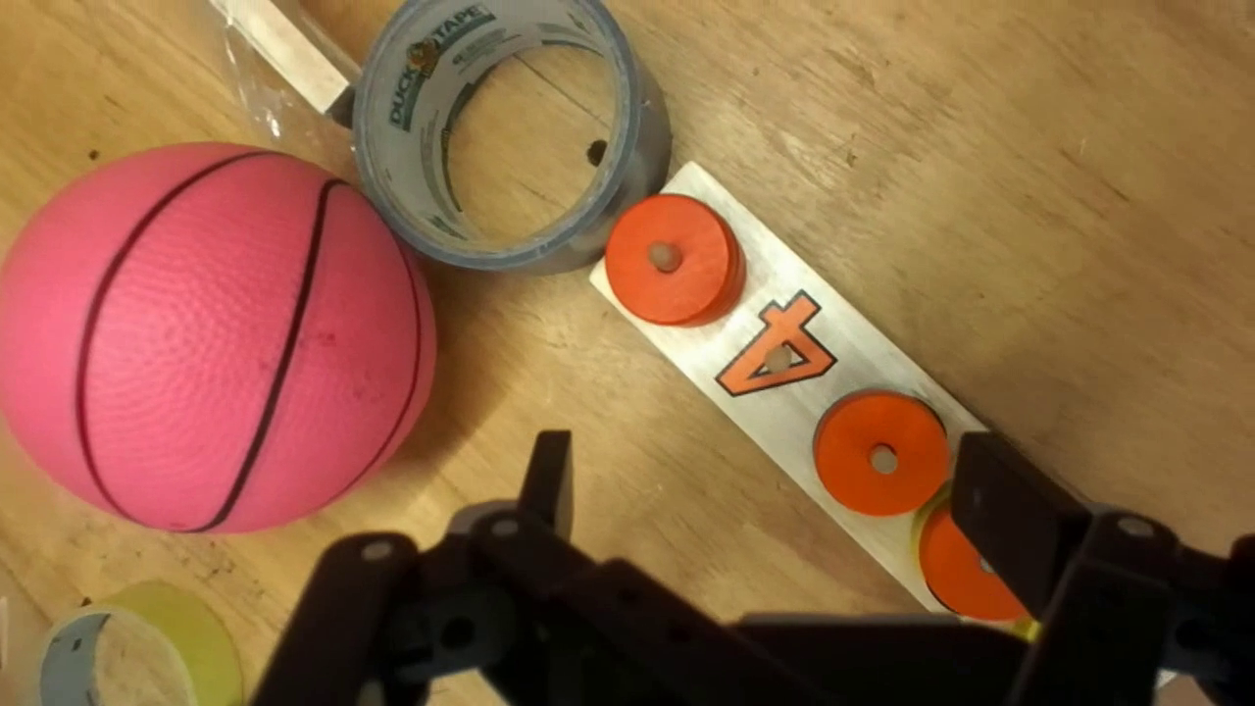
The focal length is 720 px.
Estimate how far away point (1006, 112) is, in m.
0.224
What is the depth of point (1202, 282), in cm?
21.4
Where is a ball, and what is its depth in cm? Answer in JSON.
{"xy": [220, 329], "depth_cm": 18.1}
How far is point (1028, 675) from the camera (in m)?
0.076
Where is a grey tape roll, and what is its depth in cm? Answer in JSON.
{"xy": [446, 37], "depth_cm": 23.3}
